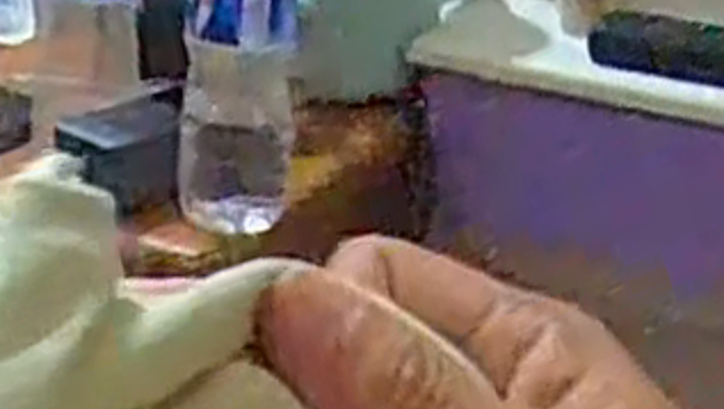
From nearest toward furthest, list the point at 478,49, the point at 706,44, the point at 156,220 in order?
the point at 156,220 → the point at 706,44 → the point at 478,49

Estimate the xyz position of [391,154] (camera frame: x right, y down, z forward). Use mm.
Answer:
(20, -34, 1019)

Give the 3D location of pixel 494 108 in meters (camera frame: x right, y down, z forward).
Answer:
(0.096, -0.070, 1.098)

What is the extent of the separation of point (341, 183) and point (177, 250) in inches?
6.96

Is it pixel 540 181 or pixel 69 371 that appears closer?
pixel 69 371

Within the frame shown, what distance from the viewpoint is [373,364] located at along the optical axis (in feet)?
0.863

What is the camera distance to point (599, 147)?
1053mm

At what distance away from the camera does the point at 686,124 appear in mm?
1007

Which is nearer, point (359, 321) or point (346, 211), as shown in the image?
point (359, 321)

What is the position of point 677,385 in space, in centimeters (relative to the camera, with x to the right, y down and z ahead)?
(21.5, 12.3, 102.8)

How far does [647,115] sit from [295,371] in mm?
798

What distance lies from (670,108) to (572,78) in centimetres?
7.5

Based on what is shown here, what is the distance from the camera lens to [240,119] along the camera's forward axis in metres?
0.883

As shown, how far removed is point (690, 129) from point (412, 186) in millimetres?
192

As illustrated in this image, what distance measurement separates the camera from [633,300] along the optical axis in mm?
1034

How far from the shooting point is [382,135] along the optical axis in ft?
3.328

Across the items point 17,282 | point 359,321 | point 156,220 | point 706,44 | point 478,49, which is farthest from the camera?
point 478,49

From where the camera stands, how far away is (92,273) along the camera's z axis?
20.1cm

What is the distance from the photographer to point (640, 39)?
101.7 cm

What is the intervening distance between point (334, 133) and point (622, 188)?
8.10 inches

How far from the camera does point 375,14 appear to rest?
3.364 feet

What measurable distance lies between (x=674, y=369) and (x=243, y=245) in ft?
1.084
